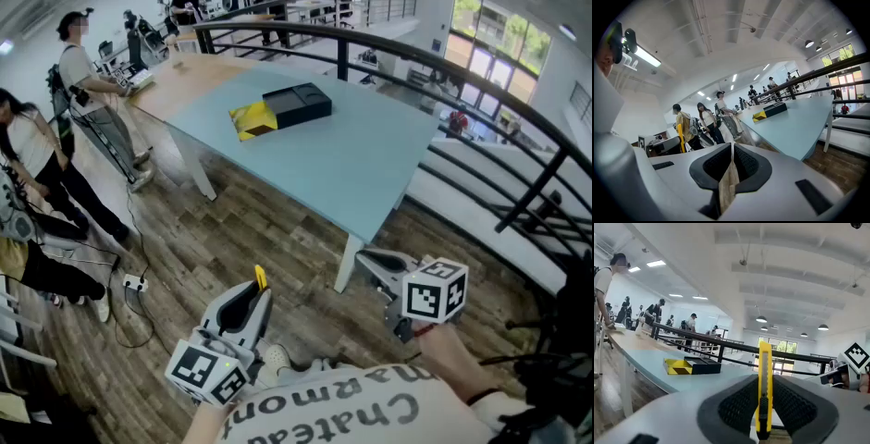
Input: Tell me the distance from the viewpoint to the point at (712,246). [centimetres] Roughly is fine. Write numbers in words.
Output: two hundred sixty-five centimetres
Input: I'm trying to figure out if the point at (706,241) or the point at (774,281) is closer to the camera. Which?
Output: the point at (706,241)
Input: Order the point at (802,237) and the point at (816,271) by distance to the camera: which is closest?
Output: the point at (802,237)
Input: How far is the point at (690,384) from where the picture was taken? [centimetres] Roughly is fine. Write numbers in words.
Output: sixty-five centimetres
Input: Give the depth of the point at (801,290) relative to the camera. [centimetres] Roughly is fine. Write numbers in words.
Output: three hundred sixty-one centimetres
